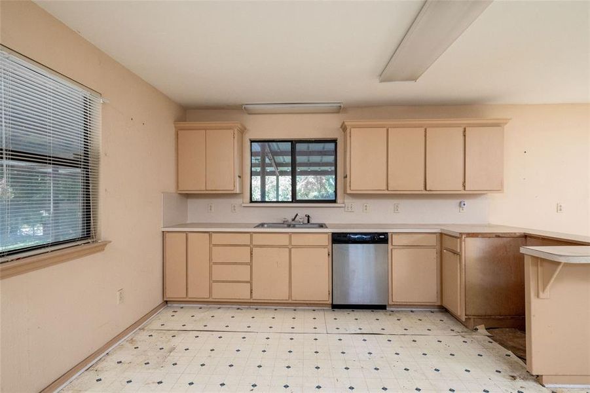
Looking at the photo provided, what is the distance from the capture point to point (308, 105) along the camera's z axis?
321 centimetres

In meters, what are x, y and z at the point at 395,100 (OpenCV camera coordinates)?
(1.23, -1.17, 3.23)

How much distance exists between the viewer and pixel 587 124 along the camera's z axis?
329cm

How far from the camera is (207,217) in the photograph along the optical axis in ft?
11.8

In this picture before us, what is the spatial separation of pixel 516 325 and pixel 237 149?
3496 mm

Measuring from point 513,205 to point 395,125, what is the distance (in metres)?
1.89

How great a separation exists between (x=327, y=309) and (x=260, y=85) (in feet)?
8.38

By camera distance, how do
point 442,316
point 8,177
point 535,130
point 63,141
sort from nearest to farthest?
point 8,177 < point 63,141 < point 442,316 < point 535,130

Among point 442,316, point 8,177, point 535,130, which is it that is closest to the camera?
point 8,177

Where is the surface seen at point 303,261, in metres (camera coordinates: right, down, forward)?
(0.10, 0.72, 2.96)

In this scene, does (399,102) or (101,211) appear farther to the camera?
(399,102)

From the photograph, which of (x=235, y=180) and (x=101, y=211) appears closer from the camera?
(x=101, y=211)

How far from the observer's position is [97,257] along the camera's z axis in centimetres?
206

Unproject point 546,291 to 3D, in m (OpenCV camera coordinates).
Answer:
(1.68, 0.63, 1.76)

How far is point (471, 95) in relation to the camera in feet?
10.1

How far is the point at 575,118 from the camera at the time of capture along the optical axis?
3305 millimetres

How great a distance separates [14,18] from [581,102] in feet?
17.8

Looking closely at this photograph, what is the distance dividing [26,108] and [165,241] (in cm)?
180

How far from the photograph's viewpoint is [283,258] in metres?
2.97

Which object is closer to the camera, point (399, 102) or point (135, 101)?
point (135, 101)

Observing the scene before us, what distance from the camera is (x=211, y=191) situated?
330 centimetres

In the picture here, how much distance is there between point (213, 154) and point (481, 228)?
3178mm

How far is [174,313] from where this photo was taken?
9.43 feet
